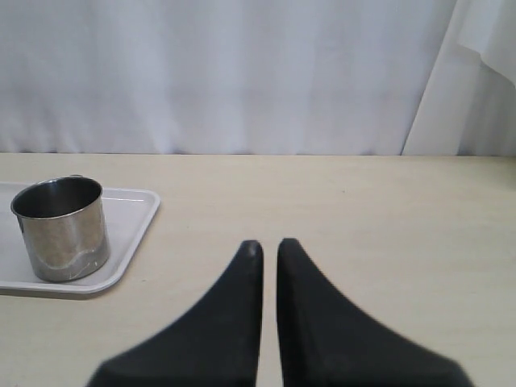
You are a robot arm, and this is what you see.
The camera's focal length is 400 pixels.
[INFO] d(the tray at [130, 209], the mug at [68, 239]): 6.0 in
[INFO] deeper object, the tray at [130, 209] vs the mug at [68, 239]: the tray
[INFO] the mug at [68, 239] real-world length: 4.4 in
